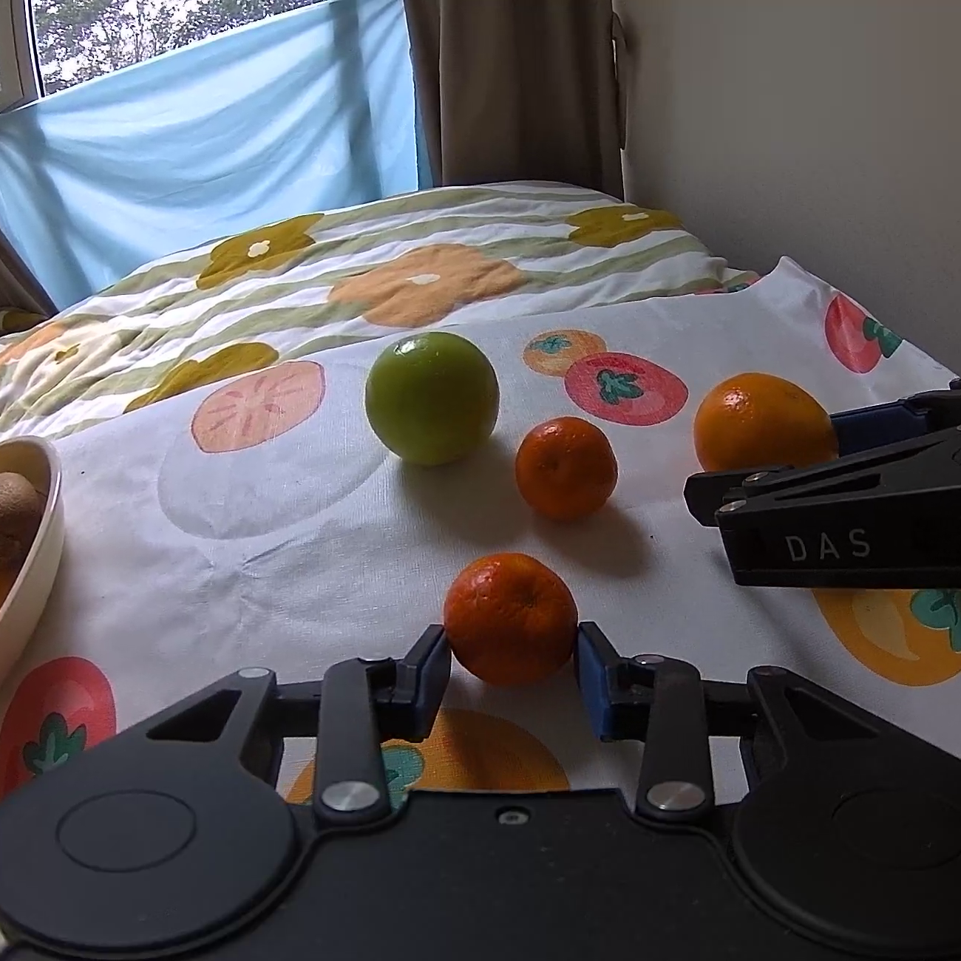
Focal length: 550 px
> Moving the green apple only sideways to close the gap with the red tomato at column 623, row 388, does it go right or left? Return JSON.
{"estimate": "right"}
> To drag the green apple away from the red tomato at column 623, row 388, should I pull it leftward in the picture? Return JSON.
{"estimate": "yes"}
